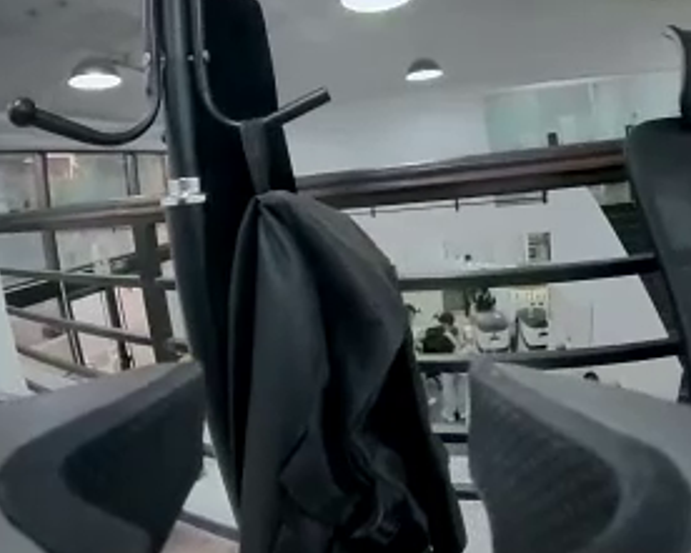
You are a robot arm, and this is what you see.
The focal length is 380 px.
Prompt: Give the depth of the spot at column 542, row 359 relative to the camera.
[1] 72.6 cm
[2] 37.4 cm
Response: 1

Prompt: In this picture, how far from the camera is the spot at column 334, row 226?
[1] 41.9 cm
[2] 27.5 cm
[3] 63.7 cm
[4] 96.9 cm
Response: 2

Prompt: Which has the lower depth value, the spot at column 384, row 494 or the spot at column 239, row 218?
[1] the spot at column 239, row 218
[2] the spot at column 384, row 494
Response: 2

